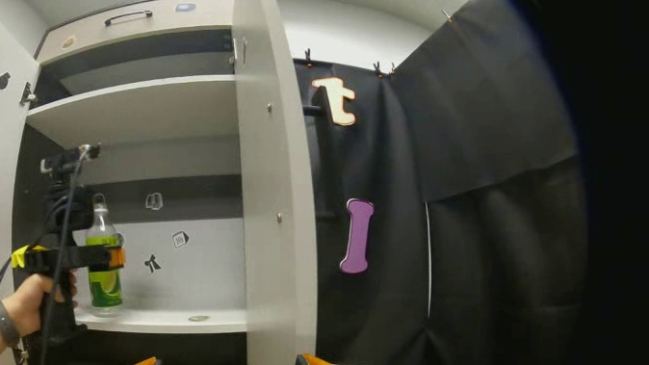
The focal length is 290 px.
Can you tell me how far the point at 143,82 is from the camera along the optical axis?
43.9cm

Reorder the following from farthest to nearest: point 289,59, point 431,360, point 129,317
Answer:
point 431,360 → point 129,317 → point 289,59

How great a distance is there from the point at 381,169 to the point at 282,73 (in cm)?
88.6

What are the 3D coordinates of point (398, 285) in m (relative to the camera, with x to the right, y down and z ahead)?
(0.293, 0.391, 0.984)

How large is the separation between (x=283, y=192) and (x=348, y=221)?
2.561 ft

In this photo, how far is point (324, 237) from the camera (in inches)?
35.80

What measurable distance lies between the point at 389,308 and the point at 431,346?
1.022 ft

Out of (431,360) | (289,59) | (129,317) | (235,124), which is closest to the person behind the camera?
(289,59)

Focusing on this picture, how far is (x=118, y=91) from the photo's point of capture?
41.8cm

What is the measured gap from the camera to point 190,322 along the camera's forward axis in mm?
379

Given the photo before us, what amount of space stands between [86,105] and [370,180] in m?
0.870

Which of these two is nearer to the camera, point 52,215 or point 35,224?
point 52,215

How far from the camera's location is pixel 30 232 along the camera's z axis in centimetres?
36.9

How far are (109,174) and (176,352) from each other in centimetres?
57.6

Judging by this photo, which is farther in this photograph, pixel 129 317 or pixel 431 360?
pixel 431 360

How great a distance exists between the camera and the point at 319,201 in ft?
3.050

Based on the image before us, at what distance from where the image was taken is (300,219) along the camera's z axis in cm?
16.7

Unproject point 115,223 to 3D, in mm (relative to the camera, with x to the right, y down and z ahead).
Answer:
(-534, 98, 607)

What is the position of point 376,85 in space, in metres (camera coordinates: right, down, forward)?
(0.262, -0.485, 1.150)

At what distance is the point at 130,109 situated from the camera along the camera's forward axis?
19.46 inches

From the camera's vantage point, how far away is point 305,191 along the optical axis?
173mm

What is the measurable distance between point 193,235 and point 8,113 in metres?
0.585

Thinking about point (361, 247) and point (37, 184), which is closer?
point (37, 184)
